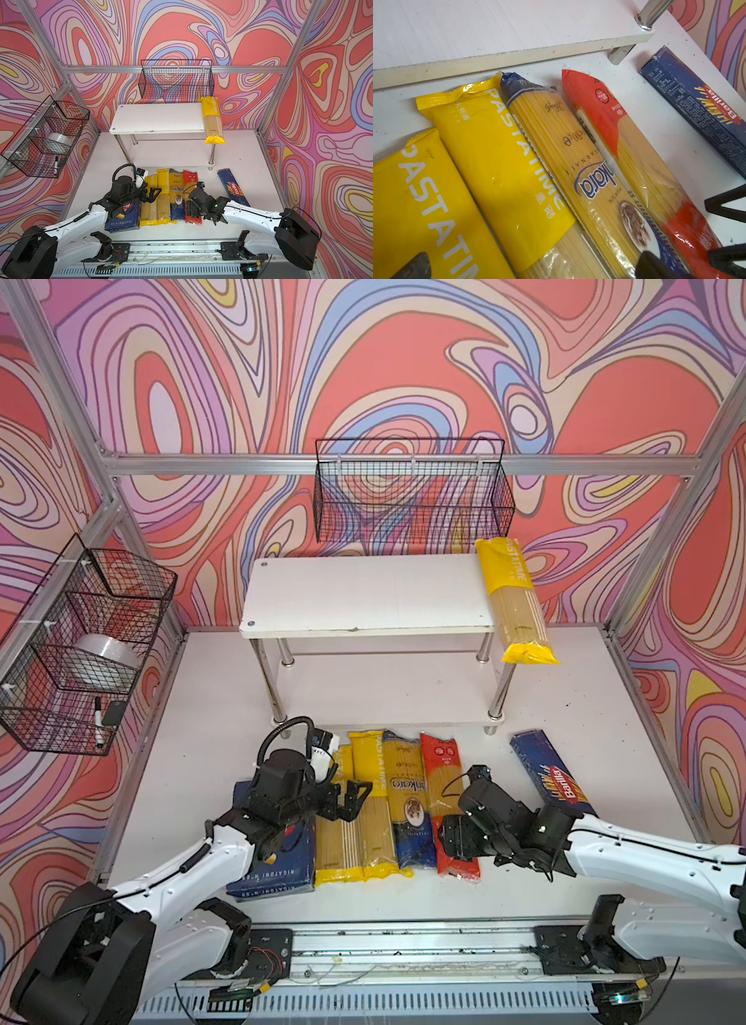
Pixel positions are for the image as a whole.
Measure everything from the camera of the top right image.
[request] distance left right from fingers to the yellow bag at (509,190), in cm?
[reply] left by 1.7 centimeters
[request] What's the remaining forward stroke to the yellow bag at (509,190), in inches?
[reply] 3.0 inches
